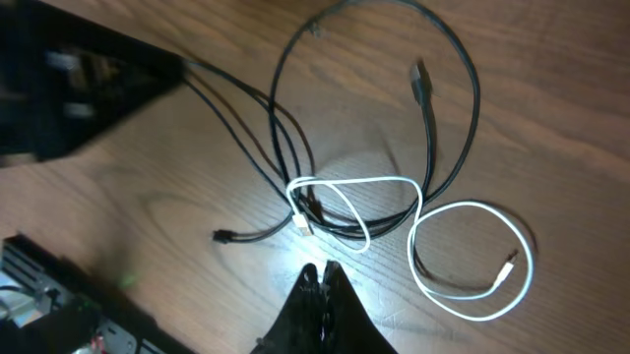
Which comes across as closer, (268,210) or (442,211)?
(442,211)

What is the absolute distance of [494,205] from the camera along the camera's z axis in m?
0.28

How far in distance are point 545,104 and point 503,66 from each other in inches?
1.79

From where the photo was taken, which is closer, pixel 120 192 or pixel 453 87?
pixel 453 87

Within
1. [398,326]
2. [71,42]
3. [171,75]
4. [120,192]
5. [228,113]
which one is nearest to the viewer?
[71,42]

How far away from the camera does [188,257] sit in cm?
40.4

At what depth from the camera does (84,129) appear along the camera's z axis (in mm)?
147

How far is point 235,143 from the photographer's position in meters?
0.36

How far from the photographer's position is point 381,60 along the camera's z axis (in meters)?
0.29

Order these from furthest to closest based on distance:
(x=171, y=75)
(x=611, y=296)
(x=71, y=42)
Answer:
(x=611, y=296), (x=171, y=75), (x=71, y=42)

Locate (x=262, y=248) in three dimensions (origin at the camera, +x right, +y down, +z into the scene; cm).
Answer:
(-5.7, 8.3, 36.5)

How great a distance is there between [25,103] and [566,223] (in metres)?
0.36

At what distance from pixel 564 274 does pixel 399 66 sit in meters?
0.23

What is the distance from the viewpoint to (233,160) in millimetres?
363

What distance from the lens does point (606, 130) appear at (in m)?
0.24

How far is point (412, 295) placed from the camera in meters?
0.31

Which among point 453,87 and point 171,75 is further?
point 453,87

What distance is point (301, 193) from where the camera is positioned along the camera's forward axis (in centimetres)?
33.9

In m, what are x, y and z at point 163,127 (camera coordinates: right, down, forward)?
(-0.182, -0.059, 0.391)

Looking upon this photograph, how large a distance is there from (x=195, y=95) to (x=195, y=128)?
3.7 cm

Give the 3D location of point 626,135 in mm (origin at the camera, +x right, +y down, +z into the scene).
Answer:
(239, -31, 241)

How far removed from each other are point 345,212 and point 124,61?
231 mm

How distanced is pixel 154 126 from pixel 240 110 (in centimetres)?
12.7
